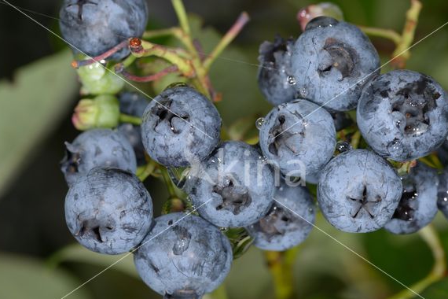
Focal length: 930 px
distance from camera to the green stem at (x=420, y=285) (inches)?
6 inches
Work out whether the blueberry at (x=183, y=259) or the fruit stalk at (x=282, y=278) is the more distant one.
The fruit stalk
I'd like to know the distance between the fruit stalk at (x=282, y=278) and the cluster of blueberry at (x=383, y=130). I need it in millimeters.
46 millimeters
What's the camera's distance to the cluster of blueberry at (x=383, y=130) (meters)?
0.12 meters
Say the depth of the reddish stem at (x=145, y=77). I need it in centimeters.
14 centimeters
